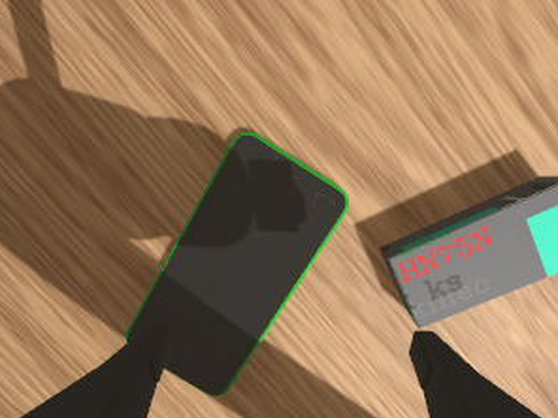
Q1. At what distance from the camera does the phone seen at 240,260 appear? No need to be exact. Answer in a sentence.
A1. The camera sees the phone seen at 240,260 at a depth of 0.22 m.

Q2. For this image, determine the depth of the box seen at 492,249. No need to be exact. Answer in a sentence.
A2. From where the picture was taken, the box seen at 492,249 is about 0.18 m away.

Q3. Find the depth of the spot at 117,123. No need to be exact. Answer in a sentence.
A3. Measured from the camera, the spot at 117,123 is 0.23 m away.

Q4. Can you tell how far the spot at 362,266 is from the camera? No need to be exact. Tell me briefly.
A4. The camera depth at the spot at 362,266 is 0.22 m.

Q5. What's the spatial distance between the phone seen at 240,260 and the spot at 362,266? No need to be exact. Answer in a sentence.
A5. distance from the phone seen at 240,260 to the spot at 362,266 is roughly 0.07 m

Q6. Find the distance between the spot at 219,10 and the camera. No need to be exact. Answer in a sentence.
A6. From the lens, the spot at 219,10 is about 0.22 m away.

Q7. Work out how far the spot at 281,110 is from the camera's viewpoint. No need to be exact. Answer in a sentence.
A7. The camera sees the spot at 281,110 at a depth of 0.22 m.

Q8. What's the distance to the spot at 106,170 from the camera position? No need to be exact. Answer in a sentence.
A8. The photo places the spot at 106,170 at a depth of 0.23 m.

